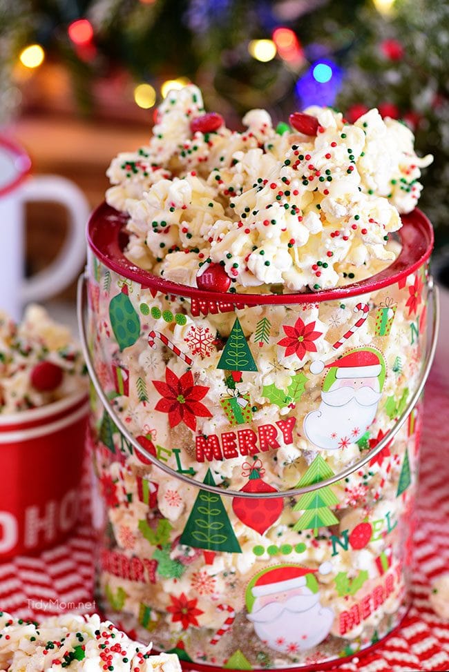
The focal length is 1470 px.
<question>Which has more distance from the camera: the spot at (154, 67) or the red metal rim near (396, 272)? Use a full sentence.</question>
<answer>Measured from the camera, the farther of the red metal rim near (396, 272) and the spot at (154, 67) is the spot at (154, 67).</answer>
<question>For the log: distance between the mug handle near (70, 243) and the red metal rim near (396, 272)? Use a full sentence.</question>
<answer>The mug handle near (70, 243) and the red metal rim near (396, 272) sit about 397 mm from each other.</answer>
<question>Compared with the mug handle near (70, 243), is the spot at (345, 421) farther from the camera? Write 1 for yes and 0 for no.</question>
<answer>0</answer>
